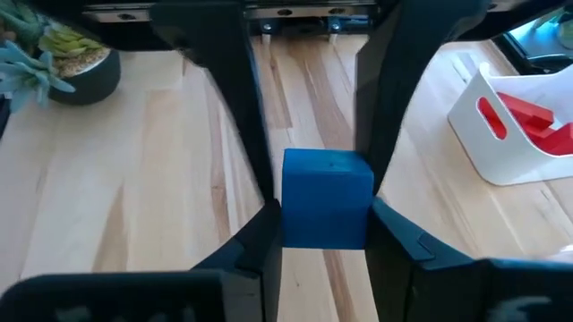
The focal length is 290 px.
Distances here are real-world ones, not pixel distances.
distance the spot at pixel [257, 286] to the spot at pixel [251, 162]:
2.1 in
range to the spot at pixel [69, 156]:
12.2 in
depth of the spot at pixel [134, 206]:
11.4 in
